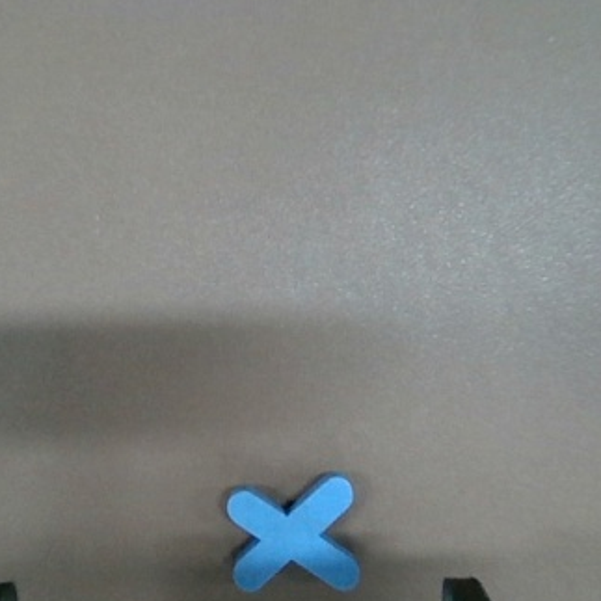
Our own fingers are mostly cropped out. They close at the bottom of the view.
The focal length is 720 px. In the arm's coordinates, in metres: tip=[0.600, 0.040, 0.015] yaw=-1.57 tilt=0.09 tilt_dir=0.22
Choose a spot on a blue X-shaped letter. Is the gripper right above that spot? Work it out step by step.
Blue X-shaped letter: pixel (289, 536)
Spot straight below the gripper: (236, 568)
Error right in the image ≈ 0.014 m
Error up in the image ≈ 0.008 m
Image right, in the arm's axes = (cos(yaw), sin(yaw)) = (cos(-1.57), sin(-1.57)) = (0.001, -1.000)
Image up, in the arm's axes = (-sin(yaw), cos(yaw)) = (1.000, 0.001)
Move = error right * image right + error up * image up = 0.014 * (0.001, -1.000) + 0.008 * (1.000, 0.001) = (0.008, -0.014) m
New position = tip + move = (0.600, 0.040) + (0.008, -0.014) = (0.608, 0.026) m
Length of the move = sqrt(0.008^2 + (-0.014)^2) = 0.016 m
Lined up (within 0.02 m)? 0.016 < 0.02, so yes
